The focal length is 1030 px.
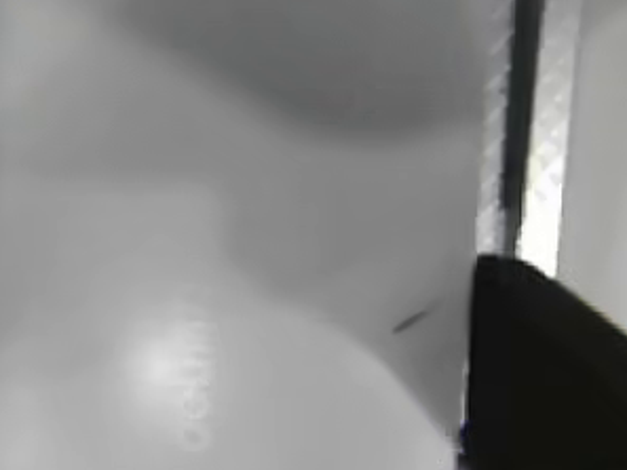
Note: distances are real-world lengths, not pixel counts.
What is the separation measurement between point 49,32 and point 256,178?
1.11 inches

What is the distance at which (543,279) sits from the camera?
11.6 cm

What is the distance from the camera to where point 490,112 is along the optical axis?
14.8 cm

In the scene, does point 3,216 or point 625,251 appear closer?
point 3,216

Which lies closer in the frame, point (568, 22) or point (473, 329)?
point (473, 329)

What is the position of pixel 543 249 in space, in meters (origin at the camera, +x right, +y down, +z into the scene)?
(0.033, 0.002, 0.160)

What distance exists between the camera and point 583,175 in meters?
0.161

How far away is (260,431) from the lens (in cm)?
13.1

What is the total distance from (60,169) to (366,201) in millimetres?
35

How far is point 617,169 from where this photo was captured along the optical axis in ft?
0.527

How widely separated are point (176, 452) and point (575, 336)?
5.3 centimetres

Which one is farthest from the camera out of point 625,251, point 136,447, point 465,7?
point 625,251

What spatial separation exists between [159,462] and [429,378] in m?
0.035

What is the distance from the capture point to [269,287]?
0.122 meters

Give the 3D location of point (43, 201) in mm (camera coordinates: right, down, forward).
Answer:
(-31, -4, 117)

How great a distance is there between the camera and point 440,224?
11.9cm

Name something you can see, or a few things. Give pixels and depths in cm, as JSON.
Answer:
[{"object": "eraser", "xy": [207, 216], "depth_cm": 11.8}]

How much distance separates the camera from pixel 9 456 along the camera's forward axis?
13.2cm
